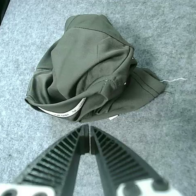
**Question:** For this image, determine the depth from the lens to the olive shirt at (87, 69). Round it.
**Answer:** 0.20 metres

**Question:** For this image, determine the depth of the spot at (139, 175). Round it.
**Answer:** 0.09 metres

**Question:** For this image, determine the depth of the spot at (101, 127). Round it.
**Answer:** 0.26 metres

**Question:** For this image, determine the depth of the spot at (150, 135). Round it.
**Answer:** 0.23 metres

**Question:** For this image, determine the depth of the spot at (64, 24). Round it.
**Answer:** 0.34 metres

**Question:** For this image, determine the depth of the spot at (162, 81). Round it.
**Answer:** 0.24 metres

